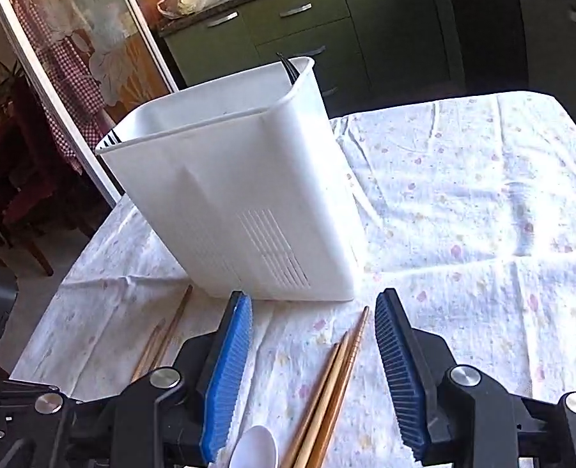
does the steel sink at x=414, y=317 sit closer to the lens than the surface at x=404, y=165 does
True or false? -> steel sink not visible
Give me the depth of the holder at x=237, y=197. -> 22.2 cm
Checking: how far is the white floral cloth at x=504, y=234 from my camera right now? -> 26.4 cm
